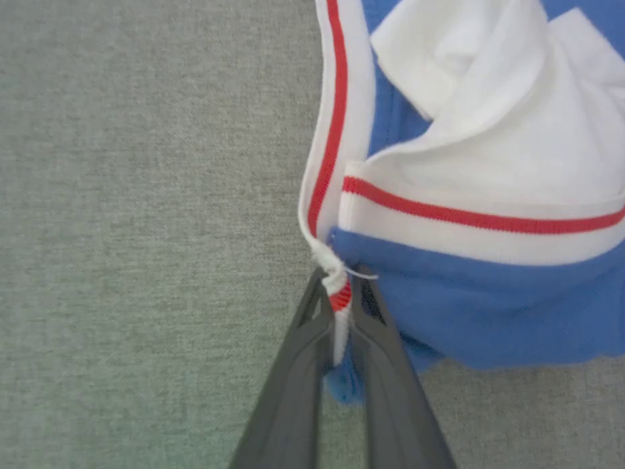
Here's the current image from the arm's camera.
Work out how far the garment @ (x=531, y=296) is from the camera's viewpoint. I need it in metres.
0.087 metres
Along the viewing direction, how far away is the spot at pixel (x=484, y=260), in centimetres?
8.5 centimetres
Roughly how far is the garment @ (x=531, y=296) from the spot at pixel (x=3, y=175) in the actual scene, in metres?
0.167 metres
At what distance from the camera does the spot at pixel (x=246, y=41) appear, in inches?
5.0 inches
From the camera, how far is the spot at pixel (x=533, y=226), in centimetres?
8.2 centimetres
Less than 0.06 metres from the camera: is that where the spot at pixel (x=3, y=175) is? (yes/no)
no
